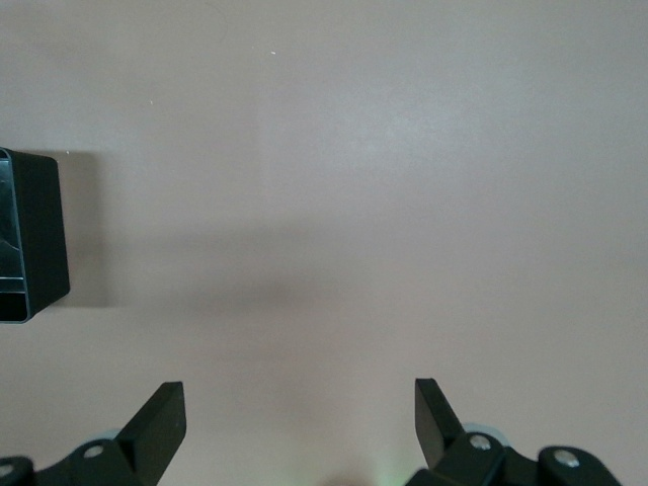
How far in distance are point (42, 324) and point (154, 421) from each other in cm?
69.0

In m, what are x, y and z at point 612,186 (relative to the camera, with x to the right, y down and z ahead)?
(0.438, -0.089, 0.596)

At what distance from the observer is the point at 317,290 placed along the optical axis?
0.636m

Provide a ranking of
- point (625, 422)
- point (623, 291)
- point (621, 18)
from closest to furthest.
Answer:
point (621, 18), point (623, 291), point (625, 422)

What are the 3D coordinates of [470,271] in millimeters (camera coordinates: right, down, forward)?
(230, 44, 625)

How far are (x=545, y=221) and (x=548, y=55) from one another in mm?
244

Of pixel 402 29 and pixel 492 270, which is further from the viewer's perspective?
pixel 492 270

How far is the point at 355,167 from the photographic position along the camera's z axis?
60.0 centimetres

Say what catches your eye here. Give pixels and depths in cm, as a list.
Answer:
- box (36, 233): 55.5 cm

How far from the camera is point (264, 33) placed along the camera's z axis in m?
0.568

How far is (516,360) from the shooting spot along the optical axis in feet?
2.132

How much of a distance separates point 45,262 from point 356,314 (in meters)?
0.479

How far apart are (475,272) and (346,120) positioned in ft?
1.026

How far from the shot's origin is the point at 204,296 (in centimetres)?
64.2

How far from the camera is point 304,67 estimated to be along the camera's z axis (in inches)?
22.64

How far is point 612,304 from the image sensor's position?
62.9cm

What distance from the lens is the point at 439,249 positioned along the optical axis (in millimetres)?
620

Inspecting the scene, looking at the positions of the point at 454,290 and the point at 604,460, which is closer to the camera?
the point at 454,290
